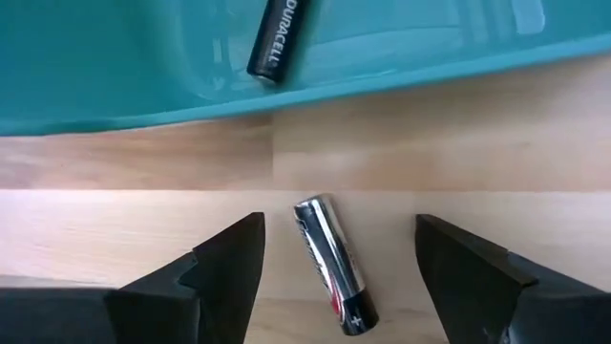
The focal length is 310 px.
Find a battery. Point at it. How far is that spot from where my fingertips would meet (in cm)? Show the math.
Where the fingertips would meet: at (338, 226), depth: about 10.9 cm
Battery: at (315, 214), depth: about 11.2 cm
Ahead = object depth - fingertip depth = 11.2 - 10.9 = 0.3 cm
Right of the fingertips: about -0.8 cm
Down from the fingertips: about -0.4 cm
Total distance = sqrt(ahead^2 + right^2 + down^2) = sqrt(0.3^2 + (-0.8)^2 + (-0.4)^2) = 0.9 cm
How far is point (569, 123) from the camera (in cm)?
9.9
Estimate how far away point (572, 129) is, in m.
0.099
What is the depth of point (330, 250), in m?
0.111
